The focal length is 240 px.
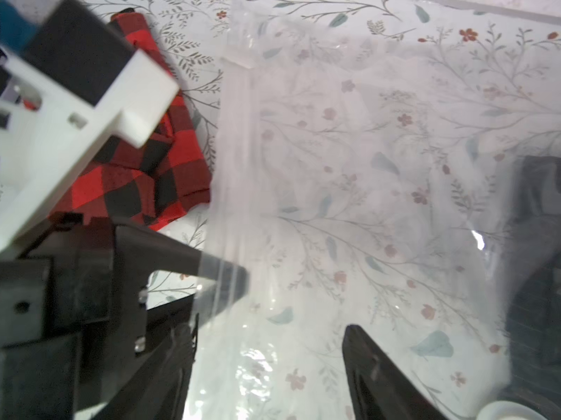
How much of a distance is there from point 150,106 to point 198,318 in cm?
9.9

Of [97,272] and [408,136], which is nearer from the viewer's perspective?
[97,272]

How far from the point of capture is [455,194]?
0.240 m

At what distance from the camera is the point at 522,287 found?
0.704ft

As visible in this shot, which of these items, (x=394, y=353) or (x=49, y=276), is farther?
(x=394, y=353)

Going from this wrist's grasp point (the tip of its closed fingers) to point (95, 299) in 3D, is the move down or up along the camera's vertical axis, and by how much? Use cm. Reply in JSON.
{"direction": "up", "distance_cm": 2.1}

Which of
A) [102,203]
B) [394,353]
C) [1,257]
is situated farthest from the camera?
[102,203]

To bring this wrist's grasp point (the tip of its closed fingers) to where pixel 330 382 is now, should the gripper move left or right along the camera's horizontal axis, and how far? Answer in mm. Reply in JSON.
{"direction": "right", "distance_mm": 48}

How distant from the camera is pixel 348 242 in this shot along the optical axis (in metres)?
0.239

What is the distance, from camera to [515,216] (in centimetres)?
22.9

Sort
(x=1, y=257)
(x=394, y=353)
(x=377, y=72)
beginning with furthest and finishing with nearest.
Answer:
(x=377, y=72)
(x=394, y=353)
(x=1, y=257)

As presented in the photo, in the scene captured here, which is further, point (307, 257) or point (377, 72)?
point (377, 72)

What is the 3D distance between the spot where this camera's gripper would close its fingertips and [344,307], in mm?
148

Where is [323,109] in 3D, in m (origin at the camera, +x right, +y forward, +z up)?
(0.050, 0.279, 0.110)

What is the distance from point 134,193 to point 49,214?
0.573ft

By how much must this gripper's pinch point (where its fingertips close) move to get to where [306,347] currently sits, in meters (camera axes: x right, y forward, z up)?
(0.028, 0.124, -0.069)

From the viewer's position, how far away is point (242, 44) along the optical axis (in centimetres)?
31.7

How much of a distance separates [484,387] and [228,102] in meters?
0.362

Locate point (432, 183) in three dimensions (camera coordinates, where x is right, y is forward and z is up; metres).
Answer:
(0.152, 0.244, 0.025)

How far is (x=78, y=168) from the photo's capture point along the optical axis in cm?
8.4

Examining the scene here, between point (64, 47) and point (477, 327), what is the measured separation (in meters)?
0.314

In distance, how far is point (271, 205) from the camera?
25.6 centimetres

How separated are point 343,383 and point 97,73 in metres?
0.258

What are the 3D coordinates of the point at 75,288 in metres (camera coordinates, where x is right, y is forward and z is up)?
(-0.068, 0.074, -0.024)

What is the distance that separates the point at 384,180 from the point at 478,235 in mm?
94

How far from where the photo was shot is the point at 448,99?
265 mm

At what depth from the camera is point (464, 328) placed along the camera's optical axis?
212 mm
